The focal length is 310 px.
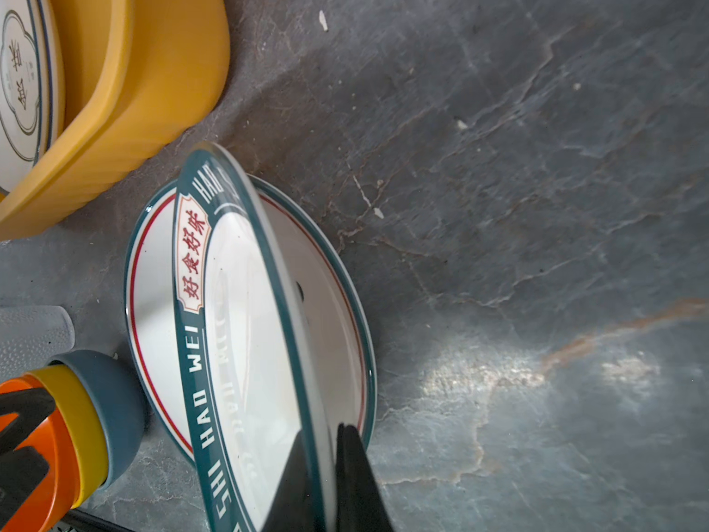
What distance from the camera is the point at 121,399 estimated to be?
0.246 meters

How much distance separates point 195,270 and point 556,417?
0.201 metres

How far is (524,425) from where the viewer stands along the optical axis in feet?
0.470

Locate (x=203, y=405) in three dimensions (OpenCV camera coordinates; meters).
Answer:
(-0.105, 0.090, 0.205)

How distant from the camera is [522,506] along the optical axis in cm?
15.0

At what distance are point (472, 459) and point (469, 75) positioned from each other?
16.0 cm

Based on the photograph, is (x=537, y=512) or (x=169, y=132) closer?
(x=537, y=512)

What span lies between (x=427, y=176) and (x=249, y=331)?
10.8cm

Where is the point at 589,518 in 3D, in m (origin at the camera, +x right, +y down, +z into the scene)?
(0.097, 0.098, 0.140)

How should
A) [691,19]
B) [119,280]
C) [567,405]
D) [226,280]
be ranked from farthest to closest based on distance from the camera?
[119,280]
[226,280]
[567,405]
[691,19]

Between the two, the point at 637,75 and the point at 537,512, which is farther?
the point at 537,512

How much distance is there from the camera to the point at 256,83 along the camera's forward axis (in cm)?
16.7

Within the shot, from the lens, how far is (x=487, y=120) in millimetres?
129

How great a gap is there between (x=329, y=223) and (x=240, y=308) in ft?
0.205

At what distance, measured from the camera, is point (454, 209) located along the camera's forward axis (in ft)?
0.457

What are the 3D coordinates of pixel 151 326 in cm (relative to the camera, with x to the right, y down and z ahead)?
(-15.4, 4.3, 22.1)

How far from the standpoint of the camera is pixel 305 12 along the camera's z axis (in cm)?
14.9

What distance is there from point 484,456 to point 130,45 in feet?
0.715

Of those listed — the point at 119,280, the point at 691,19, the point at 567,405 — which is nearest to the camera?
the point at 691,19

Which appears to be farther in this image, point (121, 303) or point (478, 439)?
point (121, 303)

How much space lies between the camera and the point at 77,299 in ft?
0.983

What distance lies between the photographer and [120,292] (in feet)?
0.856

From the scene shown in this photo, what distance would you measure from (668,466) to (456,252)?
10.3 cm
